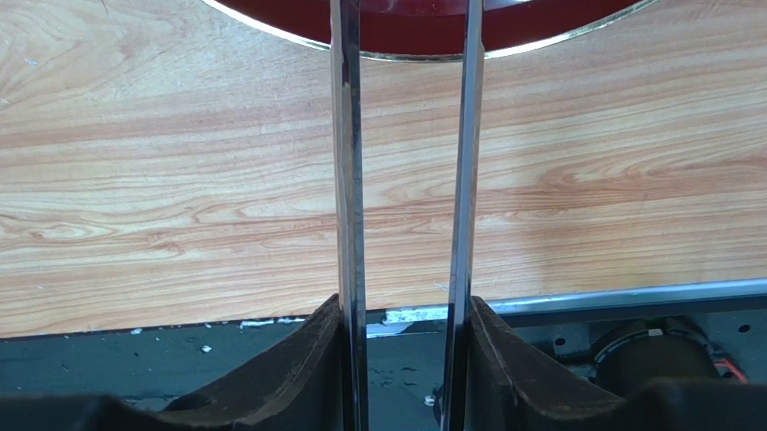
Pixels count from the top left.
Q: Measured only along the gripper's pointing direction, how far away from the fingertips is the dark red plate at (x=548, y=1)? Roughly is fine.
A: Along the tool axis, the dark red plate sits beyond the tool tip by 0.11 metres.
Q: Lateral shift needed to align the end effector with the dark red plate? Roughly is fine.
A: The side offset from the fingertips to the dark red plate works out to 0.05 metres to the right.
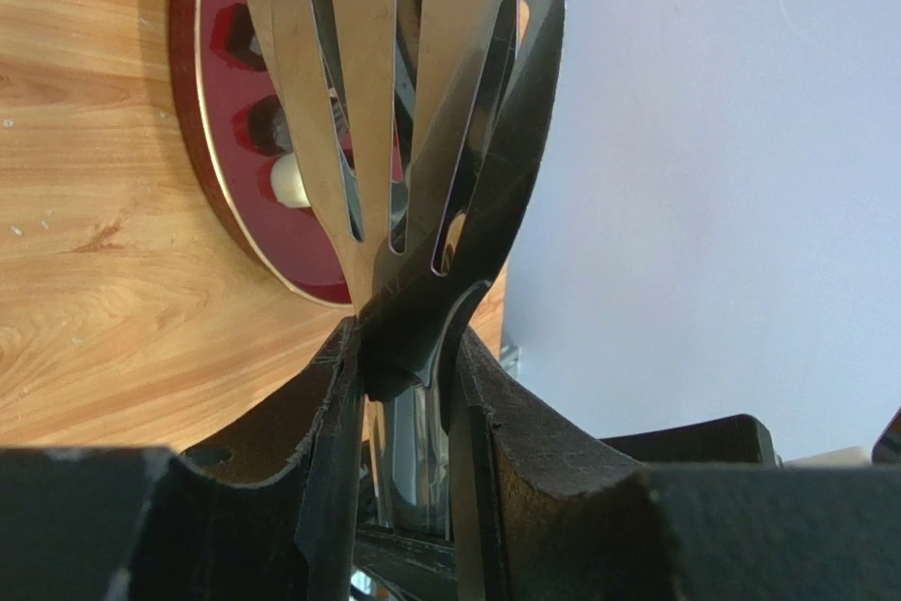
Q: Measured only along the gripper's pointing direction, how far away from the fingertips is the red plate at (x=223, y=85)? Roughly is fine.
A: Along the tool axis, the red plate sits beyond the tool tip by 0.18 metres.
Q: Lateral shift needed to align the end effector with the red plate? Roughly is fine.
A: The side offset from the fingertips to the red plate works out to 0.09 metres to the left.
